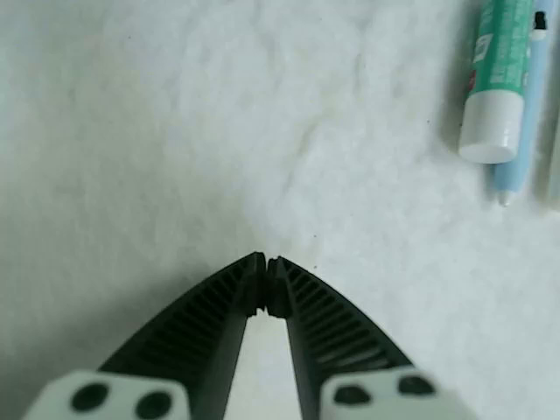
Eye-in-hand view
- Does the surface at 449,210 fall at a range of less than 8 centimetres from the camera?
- no
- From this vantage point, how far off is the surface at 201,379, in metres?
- about 0.080 metres
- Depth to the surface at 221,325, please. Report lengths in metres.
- about 0.097 metres
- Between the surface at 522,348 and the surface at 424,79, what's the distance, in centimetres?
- about 12.0 centimetres
